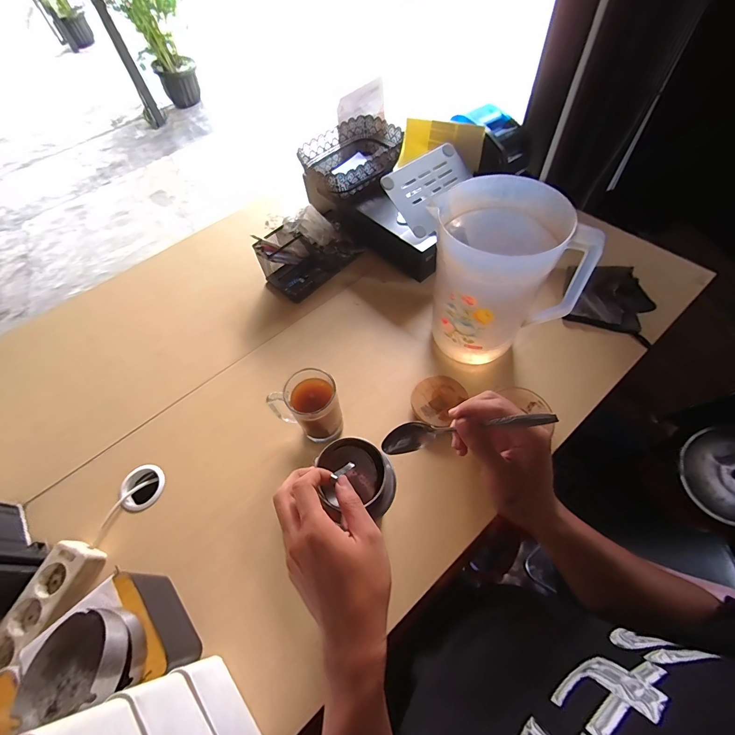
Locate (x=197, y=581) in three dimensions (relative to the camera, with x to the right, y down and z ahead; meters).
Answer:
(-0.230, 0.289, 0.475)

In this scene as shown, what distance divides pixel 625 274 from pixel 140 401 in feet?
2.991

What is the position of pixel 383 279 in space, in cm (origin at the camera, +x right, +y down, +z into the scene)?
(3.3, -18.1, 72.3)

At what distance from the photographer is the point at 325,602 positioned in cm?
28.5

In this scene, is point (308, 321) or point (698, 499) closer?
point (308, 321)

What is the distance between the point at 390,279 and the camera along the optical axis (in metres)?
0.719

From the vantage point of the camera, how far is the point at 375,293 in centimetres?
71.5

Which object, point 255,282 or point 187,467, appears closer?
point 187,467

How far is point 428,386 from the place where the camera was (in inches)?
22.32

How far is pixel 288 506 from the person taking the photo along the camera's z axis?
32.3 centimetres

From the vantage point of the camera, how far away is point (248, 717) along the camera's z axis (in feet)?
1.271

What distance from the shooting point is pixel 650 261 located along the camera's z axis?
0.709 m

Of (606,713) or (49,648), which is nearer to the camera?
(606,713)

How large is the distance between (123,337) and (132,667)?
1.791ft

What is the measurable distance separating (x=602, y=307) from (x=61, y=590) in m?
0.918

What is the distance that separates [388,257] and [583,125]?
1.633 feet

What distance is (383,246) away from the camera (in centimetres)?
71.4

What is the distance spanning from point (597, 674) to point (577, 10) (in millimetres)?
895

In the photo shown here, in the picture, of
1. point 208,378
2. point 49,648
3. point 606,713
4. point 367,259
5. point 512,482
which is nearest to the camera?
point 606,713

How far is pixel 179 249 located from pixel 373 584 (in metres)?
0.828

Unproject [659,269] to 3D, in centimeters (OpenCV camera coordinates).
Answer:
(57.7, -19.3, 69.6)

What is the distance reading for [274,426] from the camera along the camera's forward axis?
57.7cm

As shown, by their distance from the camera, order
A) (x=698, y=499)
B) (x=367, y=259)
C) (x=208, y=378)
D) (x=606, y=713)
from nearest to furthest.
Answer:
(x=606, y=713), (x=208, y=378), (x=367, y=259), (x=698, y=499)
